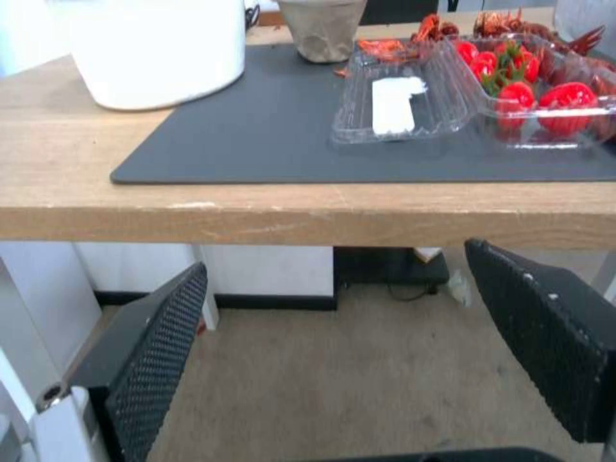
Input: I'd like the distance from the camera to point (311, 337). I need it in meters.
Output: Roughly 1.045 m
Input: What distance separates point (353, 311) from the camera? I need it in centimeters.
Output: Roughly 111.5 cm
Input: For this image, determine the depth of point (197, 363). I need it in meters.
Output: Roughly 1.007 m
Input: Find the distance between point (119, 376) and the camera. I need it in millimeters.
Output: Roughly 70 mm
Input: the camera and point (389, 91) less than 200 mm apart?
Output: No
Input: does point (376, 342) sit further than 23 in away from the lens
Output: Yes
